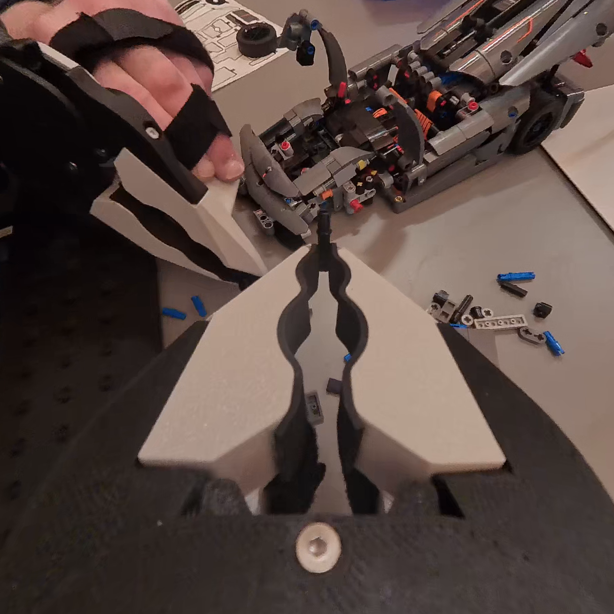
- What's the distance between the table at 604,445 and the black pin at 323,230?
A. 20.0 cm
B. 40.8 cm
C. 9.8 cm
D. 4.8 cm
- A
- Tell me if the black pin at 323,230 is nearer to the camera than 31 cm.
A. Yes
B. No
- A
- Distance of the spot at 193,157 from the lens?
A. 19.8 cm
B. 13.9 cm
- A
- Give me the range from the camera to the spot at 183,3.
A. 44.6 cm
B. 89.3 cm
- A
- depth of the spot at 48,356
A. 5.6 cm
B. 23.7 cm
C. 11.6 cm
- B
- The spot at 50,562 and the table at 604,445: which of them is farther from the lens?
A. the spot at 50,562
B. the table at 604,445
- B
